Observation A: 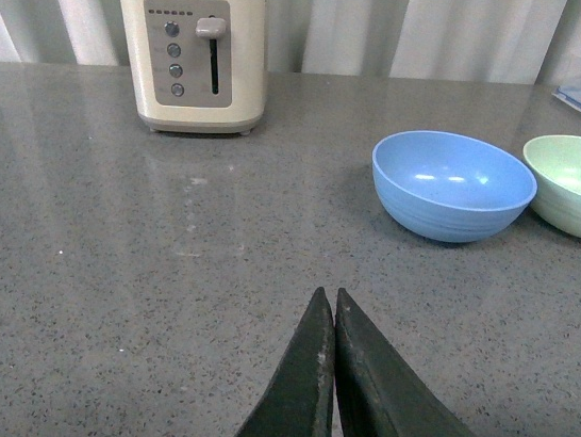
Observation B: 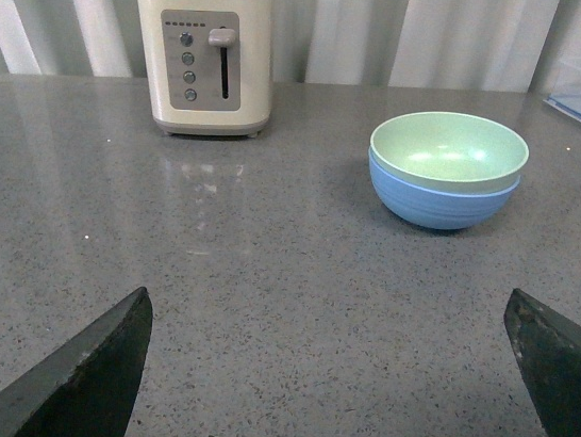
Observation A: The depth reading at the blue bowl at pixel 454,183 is 41.0 cm.
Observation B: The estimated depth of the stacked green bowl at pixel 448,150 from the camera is 44.5 cm.
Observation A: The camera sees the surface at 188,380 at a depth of 24.4 cm.
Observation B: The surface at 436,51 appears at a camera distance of 74.6 cm.
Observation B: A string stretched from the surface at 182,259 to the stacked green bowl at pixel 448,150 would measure 29.2 cm.
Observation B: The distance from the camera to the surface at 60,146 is 51.2 cm.
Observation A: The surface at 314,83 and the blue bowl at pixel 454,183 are 36.3 cm apart.
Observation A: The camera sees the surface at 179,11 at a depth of 41.2 cm.
